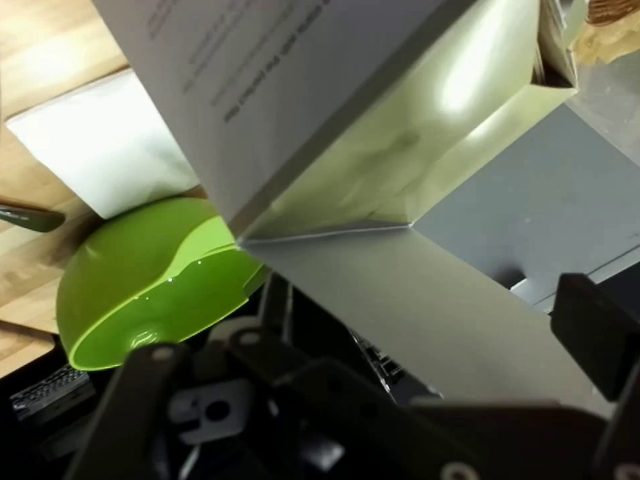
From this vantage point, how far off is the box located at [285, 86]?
About 141 millimetres from the camera.
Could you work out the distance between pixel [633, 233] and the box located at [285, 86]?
Roughly 1662 millimetres in a straight line.
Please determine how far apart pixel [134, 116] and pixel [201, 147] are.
Somewhere around 183 millimetres.
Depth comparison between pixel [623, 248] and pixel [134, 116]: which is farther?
Pixel [623, 248] is the farther one.
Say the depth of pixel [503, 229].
The depth is 1788 millimetres.
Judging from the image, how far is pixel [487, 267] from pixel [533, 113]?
Roughly 1725 millimetres.
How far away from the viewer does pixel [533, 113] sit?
217 millimetres or so.
